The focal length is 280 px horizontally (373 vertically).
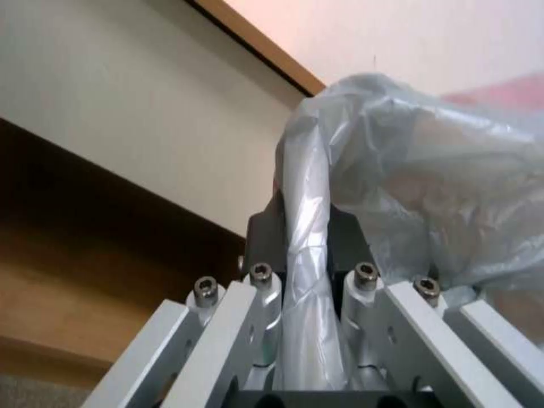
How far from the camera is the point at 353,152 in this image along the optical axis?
0.148m

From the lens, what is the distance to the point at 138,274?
50.8 cm

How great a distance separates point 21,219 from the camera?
1.474ft

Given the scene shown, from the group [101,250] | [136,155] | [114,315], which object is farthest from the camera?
[101,250]

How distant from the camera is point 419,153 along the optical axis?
0.145m

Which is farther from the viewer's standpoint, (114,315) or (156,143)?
(114,315)

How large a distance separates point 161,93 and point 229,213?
117 millimetres

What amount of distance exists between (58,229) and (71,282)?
0.315 feet

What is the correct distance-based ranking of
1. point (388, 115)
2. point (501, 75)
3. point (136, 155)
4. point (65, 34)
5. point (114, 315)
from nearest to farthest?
point (388, 115) → point (65, 34) → point (136, 155) → point (114, 315) → point (501, 75)

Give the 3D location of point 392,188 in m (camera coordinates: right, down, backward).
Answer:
(0.071, -0.006, -0.160)

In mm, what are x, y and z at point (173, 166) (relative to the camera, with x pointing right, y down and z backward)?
(-101, -28, -286)

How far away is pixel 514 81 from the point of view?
27.33 inches

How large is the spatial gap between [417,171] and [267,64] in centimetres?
16.5

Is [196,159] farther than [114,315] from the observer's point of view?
No

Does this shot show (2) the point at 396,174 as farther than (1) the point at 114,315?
No

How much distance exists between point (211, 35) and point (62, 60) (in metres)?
0.129

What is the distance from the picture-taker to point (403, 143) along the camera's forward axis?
143 mm

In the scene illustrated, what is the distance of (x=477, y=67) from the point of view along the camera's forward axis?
667 mm

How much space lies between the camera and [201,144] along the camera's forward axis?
0.283 meters

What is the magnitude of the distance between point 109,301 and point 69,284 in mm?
60

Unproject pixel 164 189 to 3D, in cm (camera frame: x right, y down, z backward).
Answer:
(-11.3, -1.0, -29.2)

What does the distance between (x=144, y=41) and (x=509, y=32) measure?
32.17 inches

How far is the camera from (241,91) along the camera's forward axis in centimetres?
27.2
